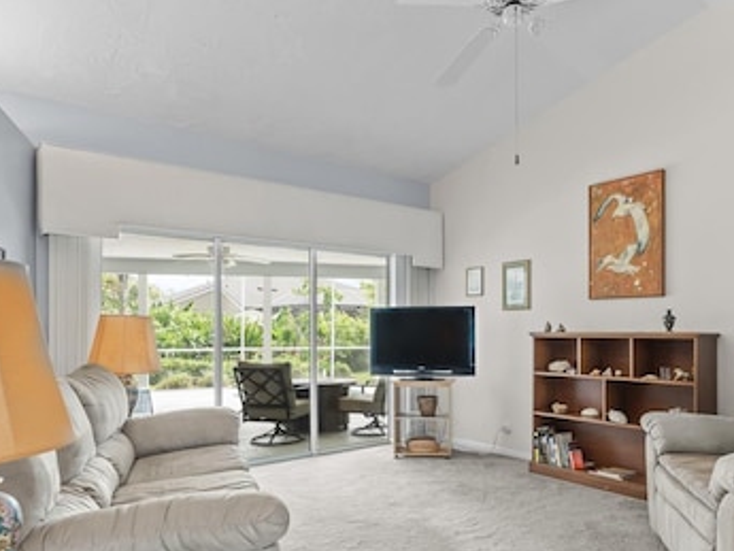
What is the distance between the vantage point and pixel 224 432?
135 inches

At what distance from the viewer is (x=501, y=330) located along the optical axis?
17.3 feet

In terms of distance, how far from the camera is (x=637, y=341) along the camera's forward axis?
13.3 ft

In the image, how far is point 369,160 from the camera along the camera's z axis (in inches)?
222

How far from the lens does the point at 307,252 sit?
213 inches

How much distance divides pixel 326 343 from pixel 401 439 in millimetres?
1161

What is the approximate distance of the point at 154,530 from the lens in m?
1.50

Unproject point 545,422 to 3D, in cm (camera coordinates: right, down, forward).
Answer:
(152, 125, 458)

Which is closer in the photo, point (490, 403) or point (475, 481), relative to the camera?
point (475, 481)

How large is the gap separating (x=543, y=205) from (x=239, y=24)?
278 centimetres

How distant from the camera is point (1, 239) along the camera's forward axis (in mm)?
3529

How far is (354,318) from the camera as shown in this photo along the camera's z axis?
18.8ft

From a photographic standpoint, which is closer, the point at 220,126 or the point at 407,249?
the point at 220,126

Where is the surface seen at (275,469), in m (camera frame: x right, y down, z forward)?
(-0.75, 1.65, 4.77)

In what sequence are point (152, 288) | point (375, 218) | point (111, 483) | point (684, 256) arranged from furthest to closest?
point (375, 218), point (152, 288), point (684, 256), point (111, 483)

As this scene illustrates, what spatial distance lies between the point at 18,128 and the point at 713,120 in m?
4.61

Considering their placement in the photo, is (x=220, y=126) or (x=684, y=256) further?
(x=220, y=126)

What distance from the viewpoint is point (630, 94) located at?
435 cm

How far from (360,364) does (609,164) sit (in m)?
2.95

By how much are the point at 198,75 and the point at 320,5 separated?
1.05 meters

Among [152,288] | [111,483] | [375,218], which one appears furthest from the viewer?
[375,218]

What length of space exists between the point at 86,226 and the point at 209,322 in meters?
1.16

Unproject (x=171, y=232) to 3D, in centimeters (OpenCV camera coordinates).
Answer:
(-148, -30, 467)
